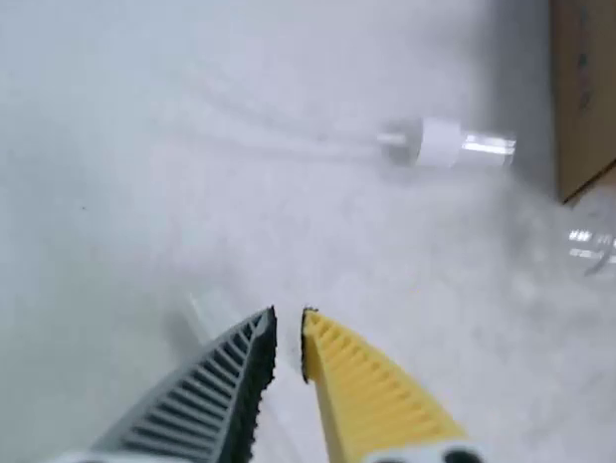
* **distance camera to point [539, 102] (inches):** 9
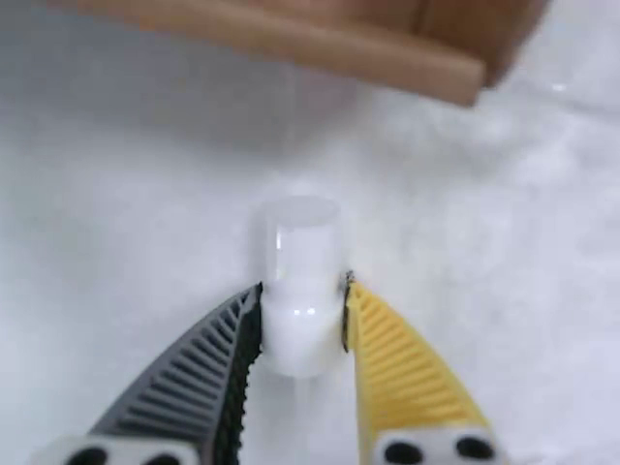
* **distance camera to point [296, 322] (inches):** 4
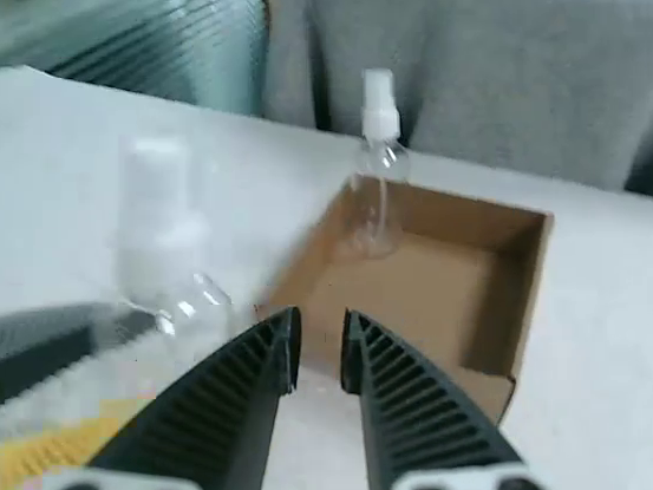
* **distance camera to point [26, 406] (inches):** 13
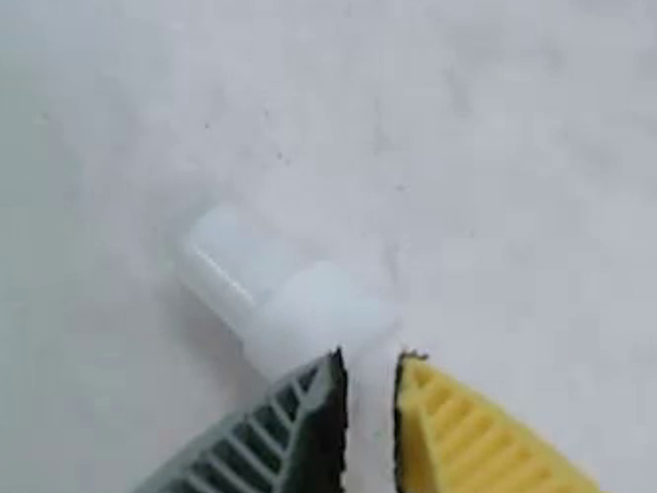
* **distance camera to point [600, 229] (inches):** 6
